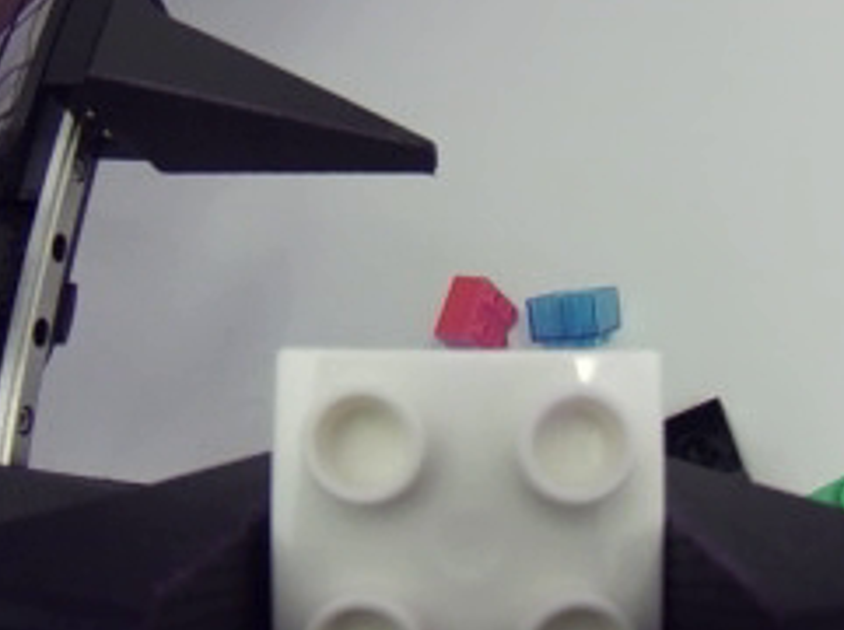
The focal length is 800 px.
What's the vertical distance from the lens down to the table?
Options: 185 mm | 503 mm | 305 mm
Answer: 305 mm
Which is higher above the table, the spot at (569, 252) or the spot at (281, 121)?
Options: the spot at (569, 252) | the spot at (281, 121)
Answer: the spot at (281, 121)
